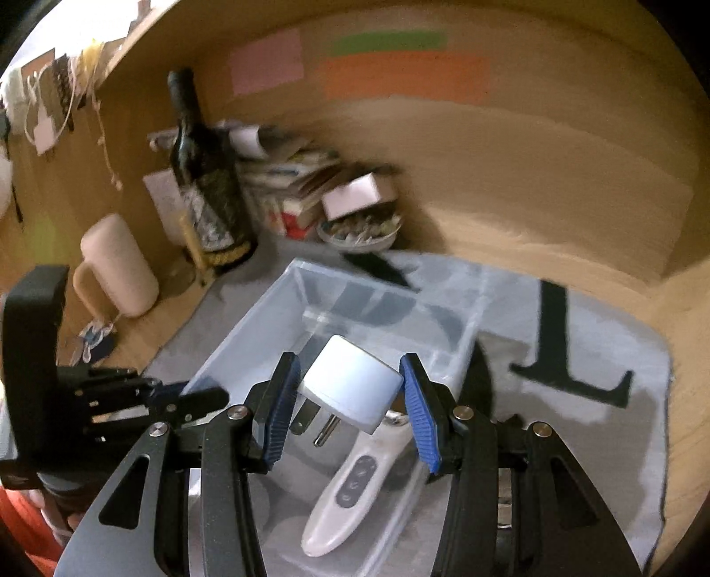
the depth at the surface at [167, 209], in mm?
~355 mm.

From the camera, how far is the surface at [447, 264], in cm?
~32.3 cm.

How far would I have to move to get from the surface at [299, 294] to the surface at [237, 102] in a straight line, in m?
~0.365 m.

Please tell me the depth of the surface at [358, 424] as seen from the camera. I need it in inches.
~3.8 in.

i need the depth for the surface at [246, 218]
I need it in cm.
~31.0 cm.

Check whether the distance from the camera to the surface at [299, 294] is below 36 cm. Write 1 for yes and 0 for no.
1

